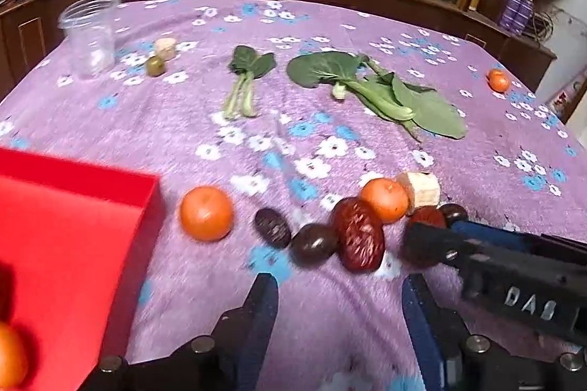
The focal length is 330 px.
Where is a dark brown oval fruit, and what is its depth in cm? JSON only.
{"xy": [269, 222], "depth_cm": 19.2}
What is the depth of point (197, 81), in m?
0.30
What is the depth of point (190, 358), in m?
0.07
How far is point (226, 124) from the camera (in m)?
0.27
